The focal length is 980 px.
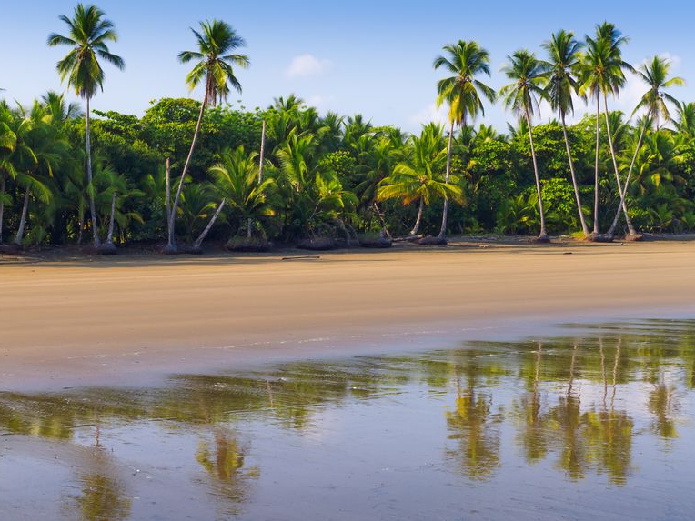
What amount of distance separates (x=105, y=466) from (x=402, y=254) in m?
33.3

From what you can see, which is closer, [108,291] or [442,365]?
[442,365]

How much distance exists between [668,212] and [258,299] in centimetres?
4716

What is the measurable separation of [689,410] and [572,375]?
1556 mm

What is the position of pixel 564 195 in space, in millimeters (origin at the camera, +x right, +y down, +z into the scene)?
(12269, -3704, 55284)

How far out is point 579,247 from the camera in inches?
1745

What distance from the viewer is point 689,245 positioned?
147 ft

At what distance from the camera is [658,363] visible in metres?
8.74

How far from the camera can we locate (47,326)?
38.4 feet

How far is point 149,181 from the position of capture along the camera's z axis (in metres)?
38.2

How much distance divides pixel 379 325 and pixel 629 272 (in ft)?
44.8

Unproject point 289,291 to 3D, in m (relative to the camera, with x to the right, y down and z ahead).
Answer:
(-1.03, 0.55, 17.54)

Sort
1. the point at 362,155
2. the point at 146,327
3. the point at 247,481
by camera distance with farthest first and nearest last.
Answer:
the point at 362,155 > the point at 146,327 > the point at 247,481

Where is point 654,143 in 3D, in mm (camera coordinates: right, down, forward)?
(18625, -7119, 59250)

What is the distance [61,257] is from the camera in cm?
3332

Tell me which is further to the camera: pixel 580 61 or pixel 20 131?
pixel 580 61

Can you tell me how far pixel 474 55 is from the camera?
48033 millimetres

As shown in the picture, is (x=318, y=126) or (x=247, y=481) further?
(x=318, y=126)

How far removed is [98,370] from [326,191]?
3267 cm

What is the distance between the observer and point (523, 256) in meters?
34.5

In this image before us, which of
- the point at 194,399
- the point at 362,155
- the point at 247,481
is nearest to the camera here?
the point at 247,481

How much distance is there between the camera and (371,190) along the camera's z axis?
162ft

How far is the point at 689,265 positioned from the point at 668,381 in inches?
827
